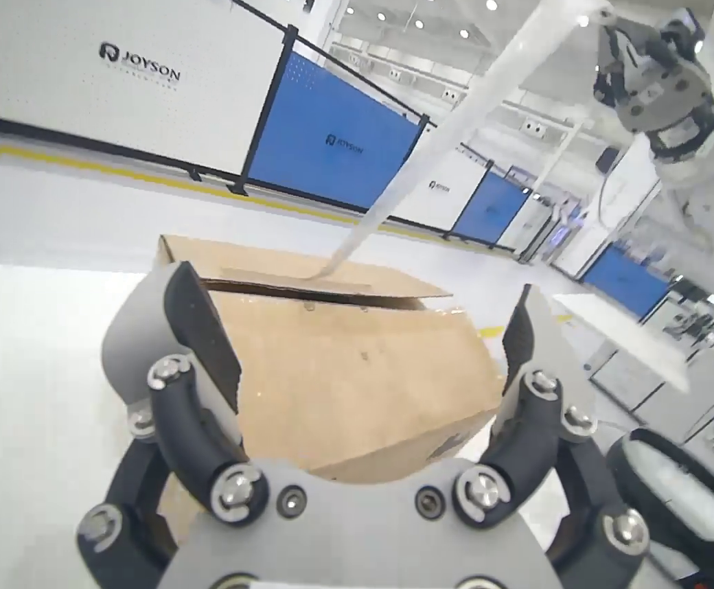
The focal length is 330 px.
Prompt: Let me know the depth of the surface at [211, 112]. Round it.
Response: ~2.0m

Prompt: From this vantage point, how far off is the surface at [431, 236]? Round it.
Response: ~4.0m

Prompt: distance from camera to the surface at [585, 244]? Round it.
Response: ~5.8m

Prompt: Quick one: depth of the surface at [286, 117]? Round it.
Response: ~2.2m

